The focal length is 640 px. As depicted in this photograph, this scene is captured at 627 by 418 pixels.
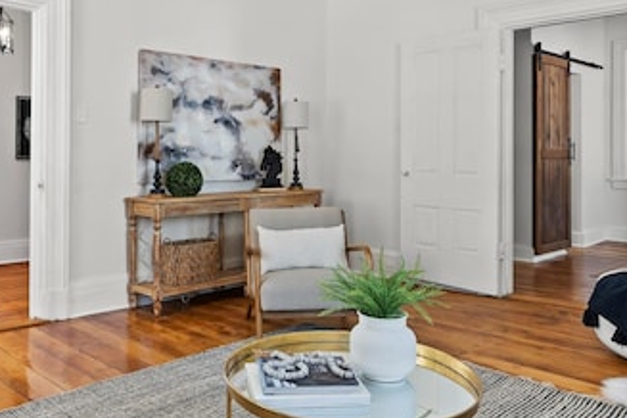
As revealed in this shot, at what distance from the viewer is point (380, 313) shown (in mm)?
1975

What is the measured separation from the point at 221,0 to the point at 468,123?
7.04 ft

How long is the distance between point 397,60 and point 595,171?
3717 mm

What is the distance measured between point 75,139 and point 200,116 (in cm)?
107

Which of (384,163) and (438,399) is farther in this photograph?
(384,163)

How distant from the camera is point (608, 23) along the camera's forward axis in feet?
25.9

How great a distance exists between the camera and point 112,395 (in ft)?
9.09

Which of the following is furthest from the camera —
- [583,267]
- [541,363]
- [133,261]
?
[583,267]

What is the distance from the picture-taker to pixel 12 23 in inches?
214

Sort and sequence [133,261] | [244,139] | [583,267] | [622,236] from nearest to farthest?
[133,261]
[244,139]
[583,267]
[622,236]

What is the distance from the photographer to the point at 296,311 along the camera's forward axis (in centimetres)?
361

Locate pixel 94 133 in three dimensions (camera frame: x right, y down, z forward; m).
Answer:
(-1.47, -0.51, 4.08)

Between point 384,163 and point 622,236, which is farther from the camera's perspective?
point 622,236

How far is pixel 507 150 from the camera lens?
503 cm

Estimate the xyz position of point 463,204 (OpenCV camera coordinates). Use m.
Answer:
(1.12, -0.05, 5.16)

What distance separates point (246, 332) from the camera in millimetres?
3884

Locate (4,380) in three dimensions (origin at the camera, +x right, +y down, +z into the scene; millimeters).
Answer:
(-1466, 817, 2908)

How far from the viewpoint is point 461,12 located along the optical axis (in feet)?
16.7

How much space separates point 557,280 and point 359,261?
168 cm

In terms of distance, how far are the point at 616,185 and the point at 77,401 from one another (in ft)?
23.8

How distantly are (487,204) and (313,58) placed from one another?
6.48ft

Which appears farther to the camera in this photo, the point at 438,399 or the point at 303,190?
the point at 303,190

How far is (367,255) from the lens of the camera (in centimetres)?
383
